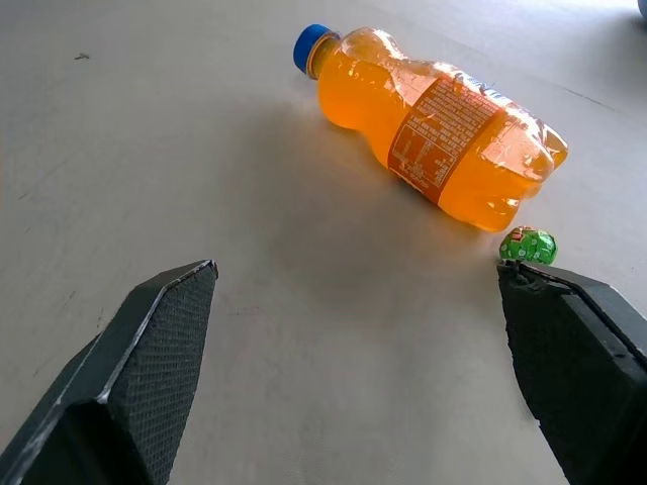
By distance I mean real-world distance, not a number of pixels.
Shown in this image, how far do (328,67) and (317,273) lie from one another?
0.398 ft

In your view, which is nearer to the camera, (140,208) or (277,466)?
(277,466)

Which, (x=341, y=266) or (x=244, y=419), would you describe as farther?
(x=341, y=266)

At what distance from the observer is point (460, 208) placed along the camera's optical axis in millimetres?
194

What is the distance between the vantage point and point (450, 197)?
0.632ft

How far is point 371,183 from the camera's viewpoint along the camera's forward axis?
0.214 m

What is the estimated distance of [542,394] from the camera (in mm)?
75

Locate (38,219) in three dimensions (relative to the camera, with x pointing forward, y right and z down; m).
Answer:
(0.164, -0.116, -0.010)

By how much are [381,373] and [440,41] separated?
1.023 ft

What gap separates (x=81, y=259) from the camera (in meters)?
0.154

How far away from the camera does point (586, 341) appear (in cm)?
6.6

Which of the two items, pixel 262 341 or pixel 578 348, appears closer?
pixel 578 348

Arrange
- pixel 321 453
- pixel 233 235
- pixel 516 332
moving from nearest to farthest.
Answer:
1. pixel 516 332
2. pixel 321 453
3. pixel 233 235

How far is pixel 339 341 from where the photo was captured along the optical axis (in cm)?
15.0

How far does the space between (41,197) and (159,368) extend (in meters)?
0.144

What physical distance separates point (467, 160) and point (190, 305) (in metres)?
0.146

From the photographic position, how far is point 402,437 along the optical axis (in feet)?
0.425

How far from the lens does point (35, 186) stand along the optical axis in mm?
175

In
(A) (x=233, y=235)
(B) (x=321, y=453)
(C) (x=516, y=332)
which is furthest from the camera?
(A) (x=233, y=235)

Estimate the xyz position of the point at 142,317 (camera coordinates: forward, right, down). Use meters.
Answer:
(0.067, -0.030, 0.013)

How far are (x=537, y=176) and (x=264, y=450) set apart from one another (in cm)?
16.2

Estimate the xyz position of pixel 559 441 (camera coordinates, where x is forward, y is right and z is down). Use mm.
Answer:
(71, 44, 36)

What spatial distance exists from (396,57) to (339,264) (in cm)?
11.9
